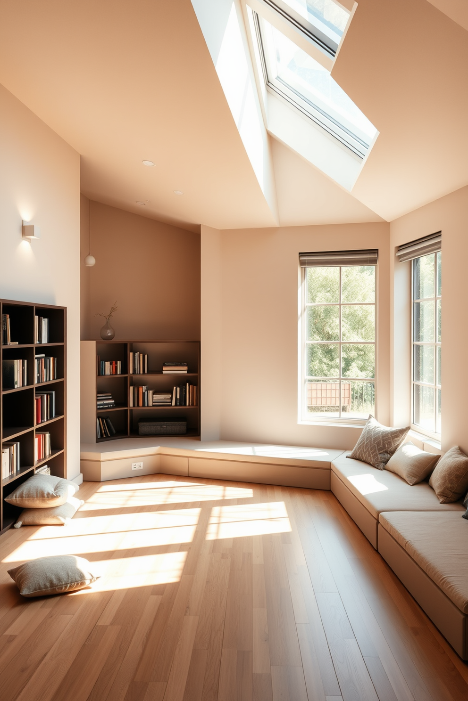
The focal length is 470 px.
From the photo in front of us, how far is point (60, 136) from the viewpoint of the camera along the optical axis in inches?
167

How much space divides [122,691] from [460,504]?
2588mm

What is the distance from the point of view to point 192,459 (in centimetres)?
534

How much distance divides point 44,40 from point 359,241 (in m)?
3.68

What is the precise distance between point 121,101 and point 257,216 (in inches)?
90.1

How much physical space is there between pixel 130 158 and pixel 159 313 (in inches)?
96.2

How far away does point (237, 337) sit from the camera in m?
5.75

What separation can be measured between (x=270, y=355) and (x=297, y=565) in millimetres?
2803

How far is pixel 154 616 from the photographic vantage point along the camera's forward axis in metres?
2.58

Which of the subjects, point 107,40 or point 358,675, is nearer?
point 358,675

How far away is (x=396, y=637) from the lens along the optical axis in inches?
95.1

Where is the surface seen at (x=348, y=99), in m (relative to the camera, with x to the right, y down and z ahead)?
(0.97, -2.14, 4.03)

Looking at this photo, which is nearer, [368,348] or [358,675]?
[358,675]

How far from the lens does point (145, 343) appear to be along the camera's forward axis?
6.30 m

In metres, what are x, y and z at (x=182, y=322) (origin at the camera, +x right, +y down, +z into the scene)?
(-0.69, -0.38, 6.38)

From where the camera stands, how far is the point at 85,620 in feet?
8.32

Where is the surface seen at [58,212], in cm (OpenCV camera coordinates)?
(-161, -127, 434)

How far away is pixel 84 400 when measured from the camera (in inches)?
215

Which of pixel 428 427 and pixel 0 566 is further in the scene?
pixel 428 427

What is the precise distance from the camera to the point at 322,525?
3.95 meters

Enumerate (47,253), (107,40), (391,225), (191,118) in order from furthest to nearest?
(391,225)
(47,253)
(191,118)
(107,40)

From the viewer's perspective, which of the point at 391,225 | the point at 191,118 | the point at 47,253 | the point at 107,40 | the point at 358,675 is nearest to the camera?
the point at 358,675

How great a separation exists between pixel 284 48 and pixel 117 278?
3.48 meters
